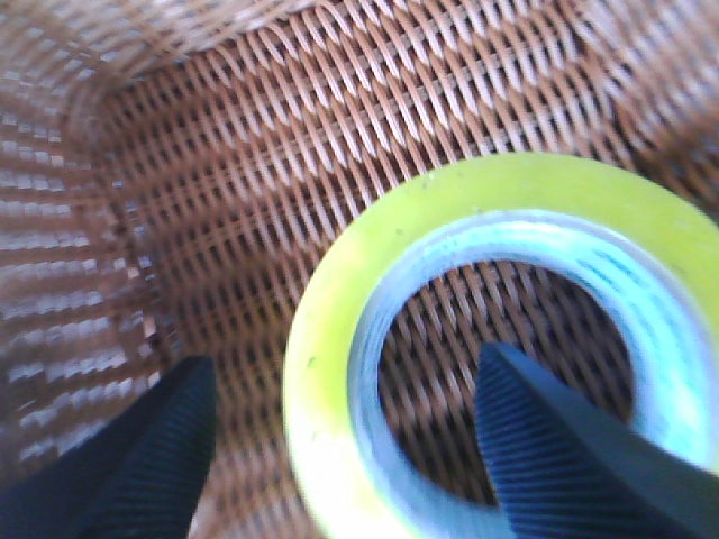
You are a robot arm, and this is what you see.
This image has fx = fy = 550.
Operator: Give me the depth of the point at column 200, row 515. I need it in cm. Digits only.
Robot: 18.4
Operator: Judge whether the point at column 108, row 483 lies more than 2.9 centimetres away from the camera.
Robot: yes
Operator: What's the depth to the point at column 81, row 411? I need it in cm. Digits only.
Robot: 16.8
